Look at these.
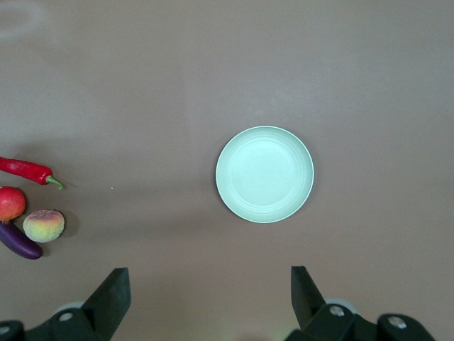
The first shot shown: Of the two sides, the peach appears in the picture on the left.
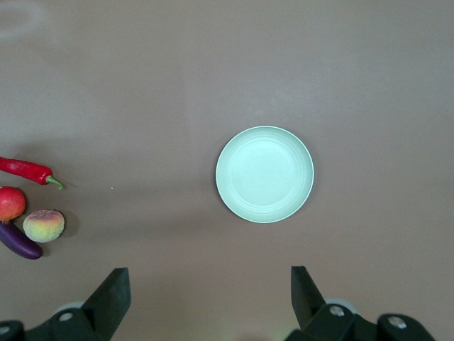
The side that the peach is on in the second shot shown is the left.
